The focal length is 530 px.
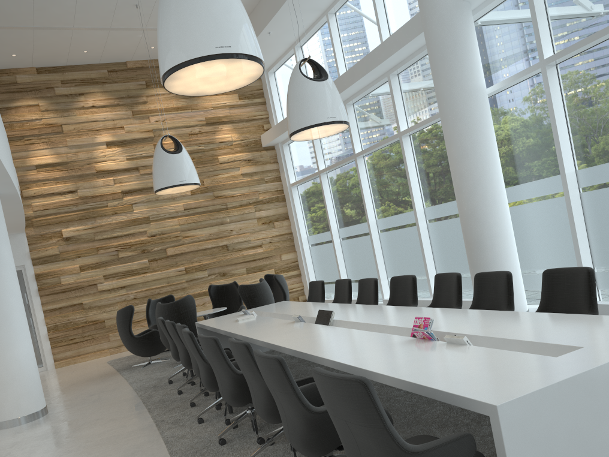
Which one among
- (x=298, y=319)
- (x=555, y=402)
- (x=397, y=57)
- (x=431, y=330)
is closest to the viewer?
(x=555, y=402)

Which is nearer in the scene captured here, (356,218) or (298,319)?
(298,319)

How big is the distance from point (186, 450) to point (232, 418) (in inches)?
20.3

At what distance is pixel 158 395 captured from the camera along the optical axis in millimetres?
6884

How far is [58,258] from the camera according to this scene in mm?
11935

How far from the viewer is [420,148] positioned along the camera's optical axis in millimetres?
9373

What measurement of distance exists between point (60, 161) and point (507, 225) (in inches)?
384

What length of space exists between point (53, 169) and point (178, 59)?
920 cm

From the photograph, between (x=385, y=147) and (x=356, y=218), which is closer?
(x=385, y=147)

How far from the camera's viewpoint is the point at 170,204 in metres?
12.9

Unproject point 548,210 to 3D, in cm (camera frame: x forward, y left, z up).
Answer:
(710, -324, 24)

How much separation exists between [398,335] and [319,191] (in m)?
9.02

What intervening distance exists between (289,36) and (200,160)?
142 inches

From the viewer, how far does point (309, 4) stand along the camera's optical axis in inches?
421

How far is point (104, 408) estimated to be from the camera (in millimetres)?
6802

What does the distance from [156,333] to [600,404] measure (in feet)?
26.4

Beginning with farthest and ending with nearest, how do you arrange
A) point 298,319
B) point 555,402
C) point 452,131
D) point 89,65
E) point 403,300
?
1. point 89,65
2. point 452,131
3. point 403,300
4. point 298,319
5. point 555,402

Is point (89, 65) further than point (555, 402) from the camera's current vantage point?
Yes

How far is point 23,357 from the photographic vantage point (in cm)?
700

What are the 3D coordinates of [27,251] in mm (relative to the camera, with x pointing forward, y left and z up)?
(11752, 6115, -513)

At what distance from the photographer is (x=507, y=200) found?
7.23 metres

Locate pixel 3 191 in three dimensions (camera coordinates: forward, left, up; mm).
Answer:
(7250, 4067, 503)

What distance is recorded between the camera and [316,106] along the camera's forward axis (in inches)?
285
